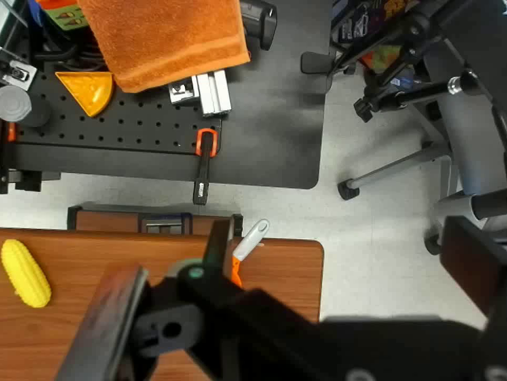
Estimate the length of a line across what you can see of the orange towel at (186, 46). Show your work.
True span ~ 17.5 cm
Opposite edges: (98, 46), (246, 46)
Span in pixels = 246 - 98 = 148 px
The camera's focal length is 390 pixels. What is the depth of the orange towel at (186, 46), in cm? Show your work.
Depth = focal length * true span / span in pixels = 390 * 17.5 / 148 = 46.1 cm
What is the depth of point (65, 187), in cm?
125.2
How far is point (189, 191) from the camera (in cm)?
130.7
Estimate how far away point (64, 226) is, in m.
1.256
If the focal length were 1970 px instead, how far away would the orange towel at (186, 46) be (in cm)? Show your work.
Depth = focal length * true span / span in pixels = 1970 * 17.5 / 148 = 232.9 cm
